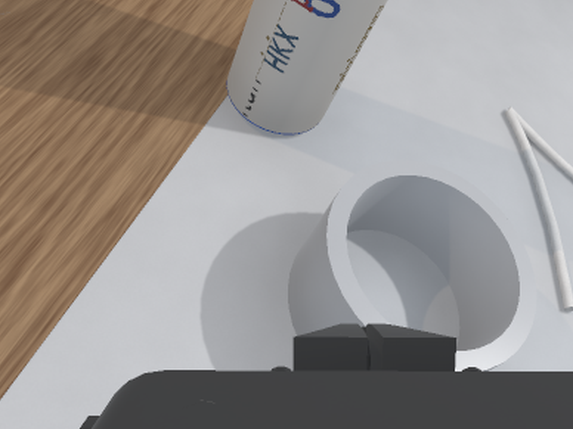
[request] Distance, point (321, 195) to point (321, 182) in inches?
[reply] 0.3
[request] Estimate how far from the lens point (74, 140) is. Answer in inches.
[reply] 10.8
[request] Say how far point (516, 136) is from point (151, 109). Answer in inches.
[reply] 8.5
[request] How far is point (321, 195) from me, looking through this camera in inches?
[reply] 11.8
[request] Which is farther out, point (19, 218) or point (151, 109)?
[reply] point (151, 109)
